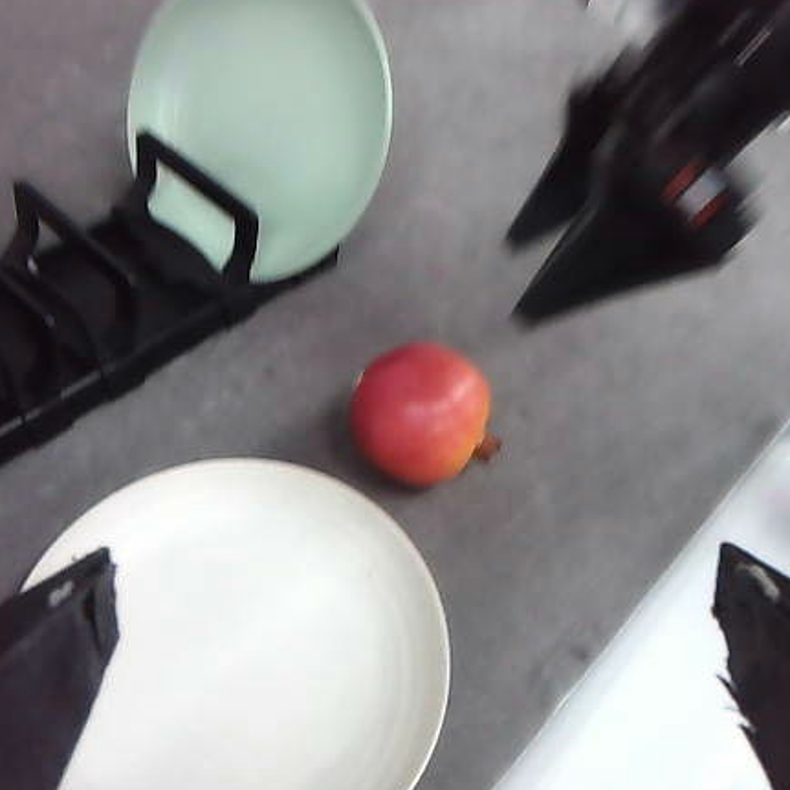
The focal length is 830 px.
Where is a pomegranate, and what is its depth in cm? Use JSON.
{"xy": [420, 404], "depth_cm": 45.5}
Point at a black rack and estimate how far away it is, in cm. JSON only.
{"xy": [61, 327], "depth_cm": 43.7}
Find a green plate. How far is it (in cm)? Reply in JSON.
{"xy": [261, 70], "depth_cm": 55.8}
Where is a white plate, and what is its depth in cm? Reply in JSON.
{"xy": [281, 664], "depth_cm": 41.1}
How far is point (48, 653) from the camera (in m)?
0.100
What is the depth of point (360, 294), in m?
0.597
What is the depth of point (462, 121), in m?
0.764
